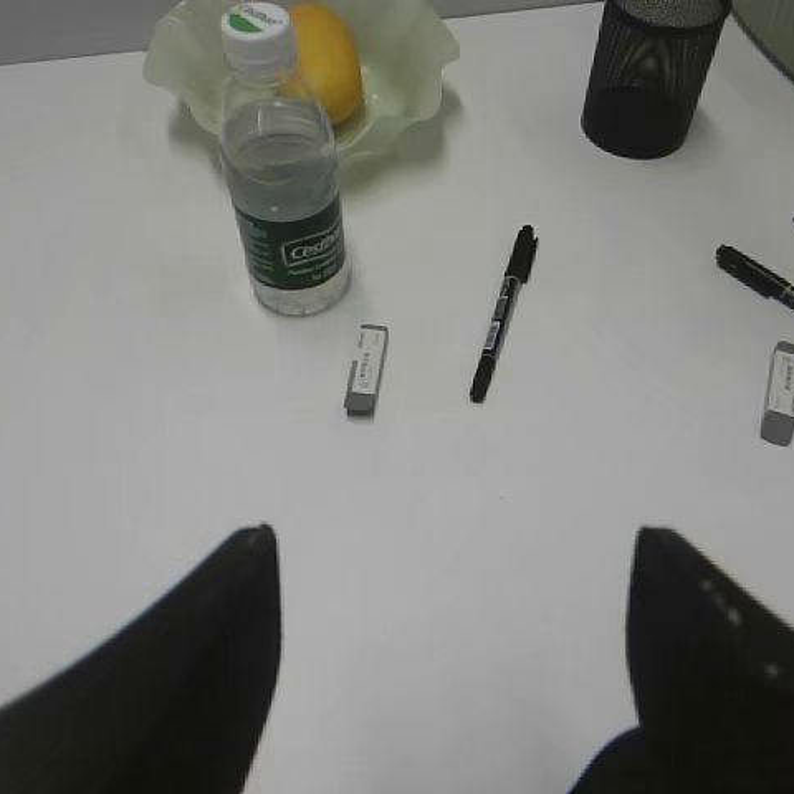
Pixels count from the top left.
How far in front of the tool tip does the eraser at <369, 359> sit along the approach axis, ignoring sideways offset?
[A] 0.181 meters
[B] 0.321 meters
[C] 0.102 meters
[B]
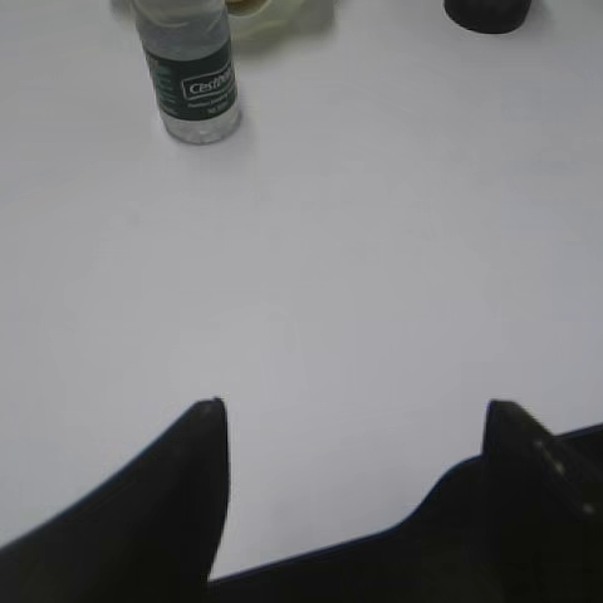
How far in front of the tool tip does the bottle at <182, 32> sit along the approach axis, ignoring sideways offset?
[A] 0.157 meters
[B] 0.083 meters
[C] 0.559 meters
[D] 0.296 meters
[D]
